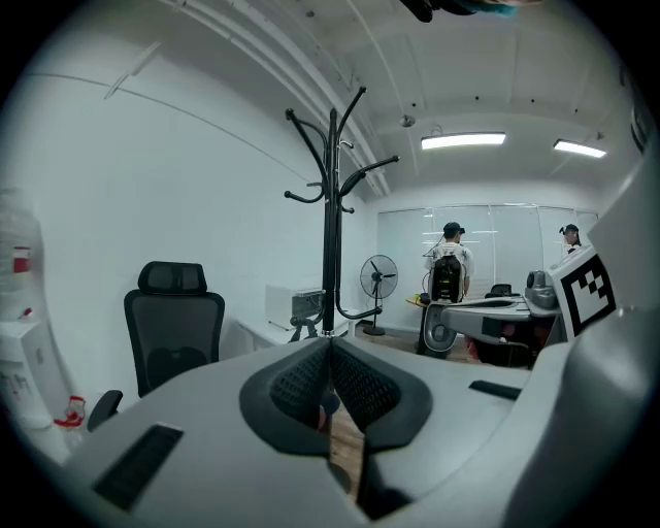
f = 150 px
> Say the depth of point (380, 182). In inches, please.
The depth is 111.8 in.
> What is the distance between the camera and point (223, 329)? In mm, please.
990 mm or so.
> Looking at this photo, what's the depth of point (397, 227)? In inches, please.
124.0 in, roughly.
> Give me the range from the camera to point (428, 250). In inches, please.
It's roughly 109.5 in from the lens.
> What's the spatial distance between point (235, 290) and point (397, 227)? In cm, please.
My estimate is 316.1 cm.
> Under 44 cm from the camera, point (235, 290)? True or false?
False
